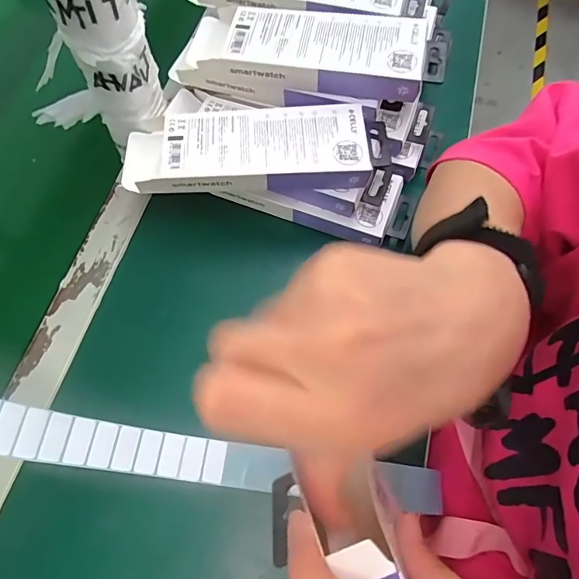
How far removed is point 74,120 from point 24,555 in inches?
13.90

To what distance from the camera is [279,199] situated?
40.5cm

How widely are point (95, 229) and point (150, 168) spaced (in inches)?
4.18

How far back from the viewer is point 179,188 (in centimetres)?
36.4

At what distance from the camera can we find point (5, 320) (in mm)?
765

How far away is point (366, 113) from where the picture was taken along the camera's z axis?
0.387m

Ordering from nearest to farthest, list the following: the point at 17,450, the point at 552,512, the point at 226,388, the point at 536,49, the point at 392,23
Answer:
1. the point at 226,388
2. the point at 17,450
3. the point at 552,512
4. the point at 392,23
5. the point at 536,49

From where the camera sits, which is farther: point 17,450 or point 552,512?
point 552,512

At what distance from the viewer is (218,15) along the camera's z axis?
420 mm

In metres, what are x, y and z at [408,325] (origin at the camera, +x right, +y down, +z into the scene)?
(0.038, 0.012, 0.140)

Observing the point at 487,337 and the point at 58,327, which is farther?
the point at 58,327

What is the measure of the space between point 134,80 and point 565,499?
1.444ft

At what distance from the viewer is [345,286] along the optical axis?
0.460ft

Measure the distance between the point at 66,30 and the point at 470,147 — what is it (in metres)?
0.304

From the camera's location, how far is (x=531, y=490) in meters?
0.341

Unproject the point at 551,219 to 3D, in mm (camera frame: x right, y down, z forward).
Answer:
(168, -45, 280)

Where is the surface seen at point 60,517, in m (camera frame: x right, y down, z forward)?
(-0.167, 0.166, 0.319)

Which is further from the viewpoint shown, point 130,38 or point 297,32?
point 297,32

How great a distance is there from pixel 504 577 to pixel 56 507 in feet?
1.185

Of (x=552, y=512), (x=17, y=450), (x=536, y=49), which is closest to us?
(x=17, y=450)

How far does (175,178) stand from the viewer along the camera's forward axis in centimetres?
35.3

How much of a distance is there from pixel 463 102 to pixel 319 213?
0.230 meters

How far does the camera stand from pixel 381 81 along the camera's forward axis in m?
0.365
